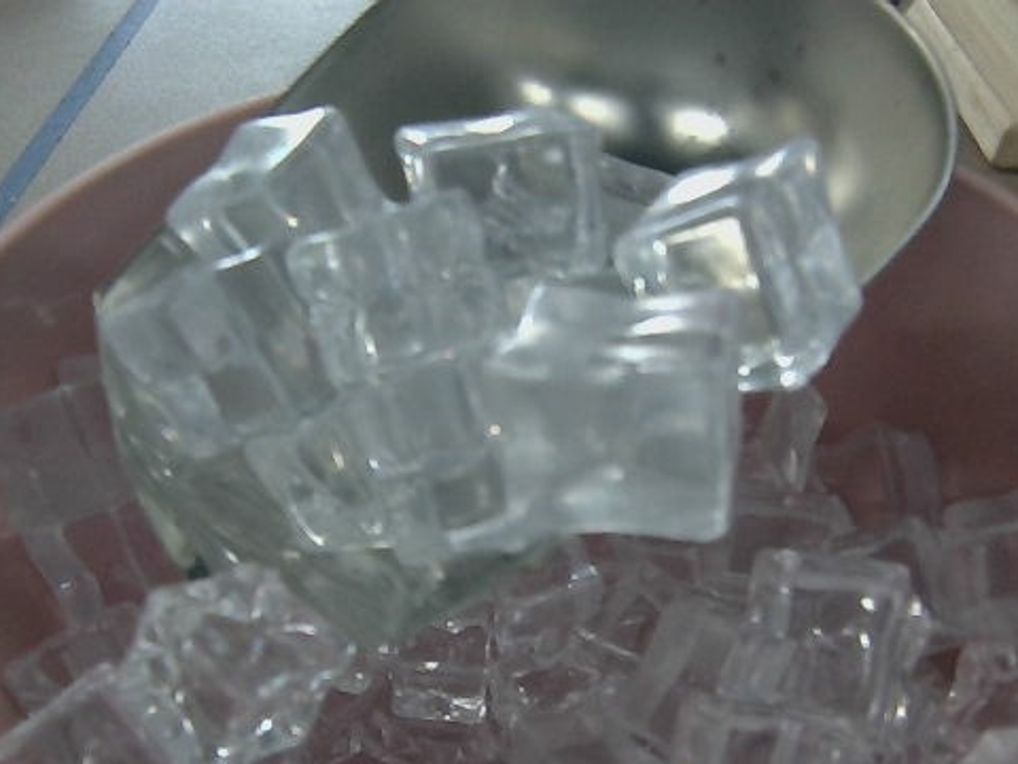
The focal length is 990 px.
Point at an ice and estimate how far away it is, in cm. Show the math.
Pixel: (747, 228)
Edge pixels: (681, 175), (844, 328)
Span in the image = √((844 − 681)² + (328 − 175)²) = 224 px
Actual span ≈ 2.7 cm
Distance from the camera = focal length × actual span / span in the image = 990 × 2.7 / 224 = 11.9 cm
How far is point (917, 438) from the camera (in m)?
0.208
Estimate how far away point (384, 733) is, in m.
0.195
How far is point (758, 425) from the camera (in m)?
0.209
